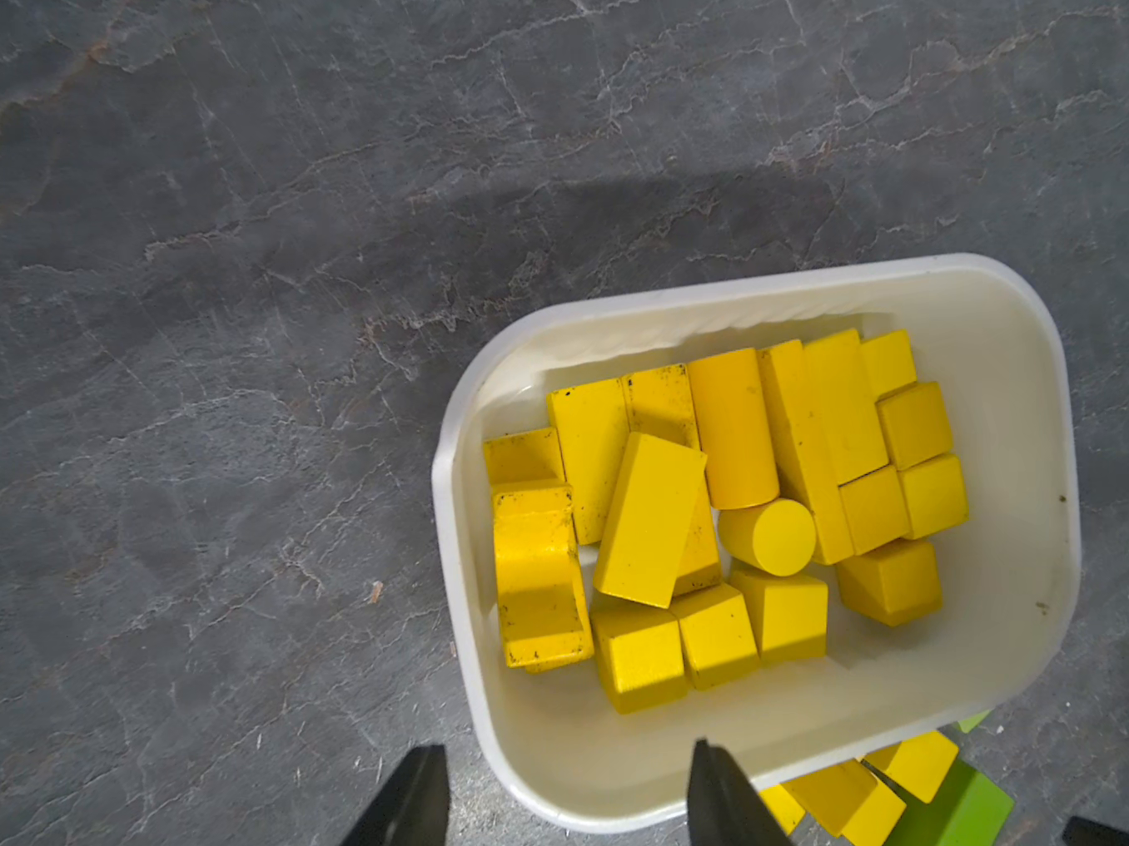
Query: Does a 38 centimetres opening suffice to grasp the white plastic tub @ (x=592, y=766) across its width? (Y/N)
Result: Y
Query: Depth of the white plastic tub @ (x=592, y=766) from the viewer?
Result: 8.0 inches
